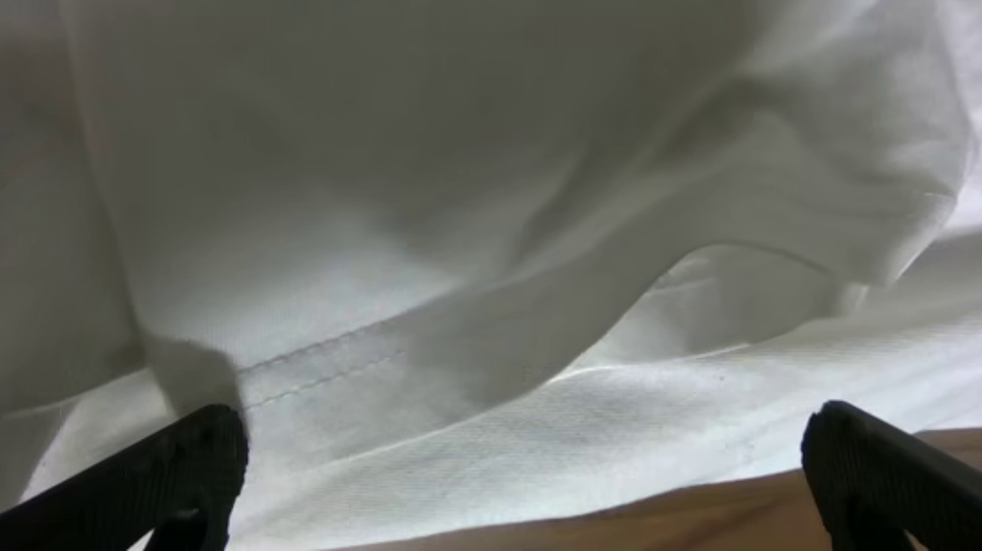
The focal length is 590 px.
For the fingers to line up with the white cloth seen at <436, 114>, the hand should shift 0.6in to the left.
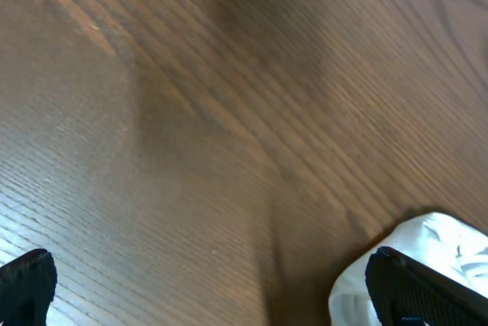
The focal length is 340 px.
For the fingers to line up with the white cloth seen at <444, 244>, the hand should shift 8.8in to the right.
